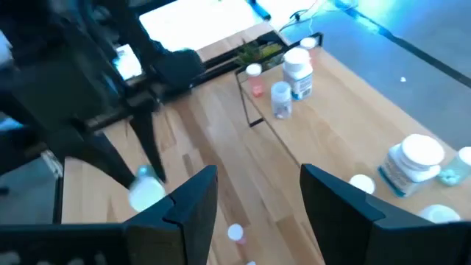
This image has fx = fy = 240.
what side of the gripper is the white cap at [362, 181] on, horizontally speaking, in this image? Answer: right
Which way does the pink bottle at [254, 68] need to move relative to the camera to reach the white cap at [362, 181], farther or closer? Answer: closer
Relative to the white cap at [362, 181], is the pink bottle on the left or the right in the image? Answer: left
